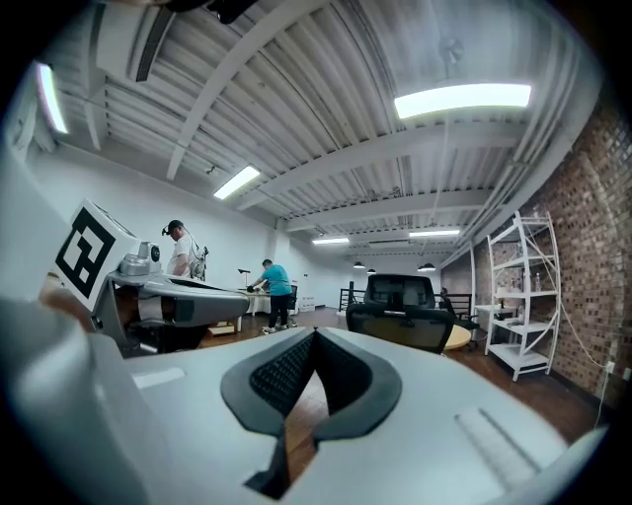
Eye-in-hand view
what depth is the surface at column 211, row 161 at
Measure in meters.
about 2.16 m
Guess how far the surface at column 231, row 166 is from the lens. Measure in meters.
about 2.35 m
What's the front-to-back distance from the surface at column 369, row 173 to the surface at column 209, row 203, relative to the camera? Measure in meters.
about 0.51 m
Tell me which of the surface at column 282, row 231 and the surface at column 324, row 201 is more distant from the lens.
the surface at column 282, row 231
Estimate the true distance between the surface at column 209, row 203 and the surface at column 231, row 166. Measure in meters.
about 1.13 m
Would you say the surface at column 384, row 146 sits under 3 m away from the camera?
yes
